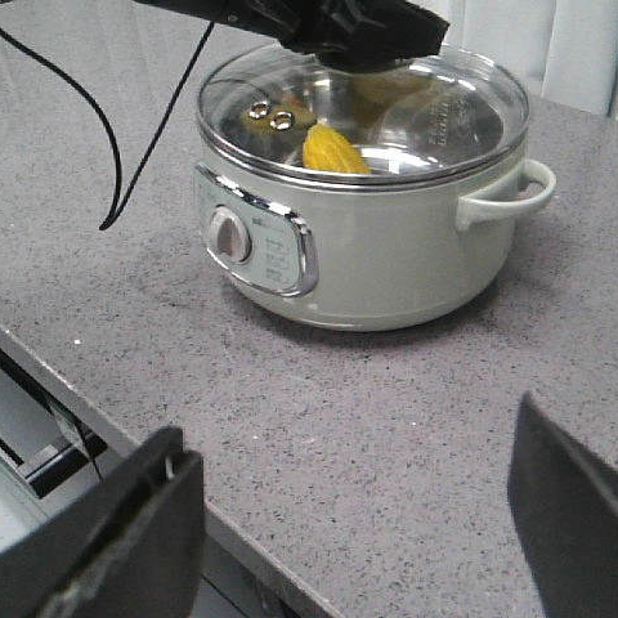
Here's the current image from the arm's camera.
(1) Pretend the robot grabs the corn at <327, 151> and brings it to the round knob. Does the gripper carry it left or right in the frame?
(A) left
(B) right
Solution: A
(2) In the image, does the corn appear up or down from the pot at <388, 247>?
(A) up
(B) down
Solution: A
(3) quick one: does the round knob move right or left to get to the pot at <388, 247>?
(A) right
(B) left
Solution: A
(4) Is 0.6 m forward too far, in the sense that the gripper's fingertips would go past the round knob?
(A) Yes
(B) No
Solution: A
